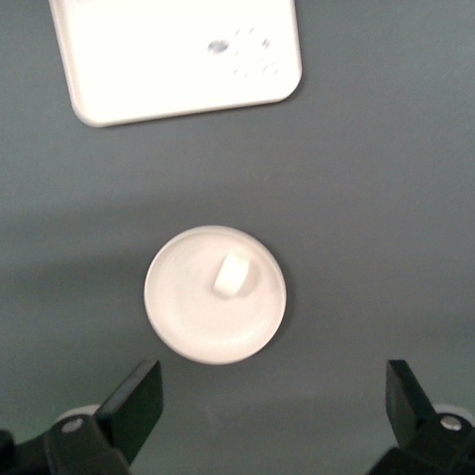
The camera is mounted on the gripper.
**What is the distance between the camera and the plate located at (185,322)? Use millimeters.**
558 millimeters.

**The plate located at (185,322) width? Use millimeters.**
197 millimeters.

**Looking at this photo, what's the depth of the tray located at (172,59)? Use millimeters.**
504 millimeters.

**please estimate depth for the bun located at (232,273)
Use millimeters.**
506 millimeters.

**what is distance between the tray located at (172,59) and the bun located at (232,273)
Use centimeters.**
29 centimeters.

